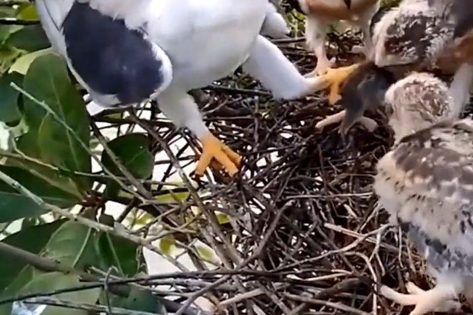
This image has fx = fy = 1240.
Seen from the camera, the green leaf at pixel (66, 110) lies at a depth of 584 mm.
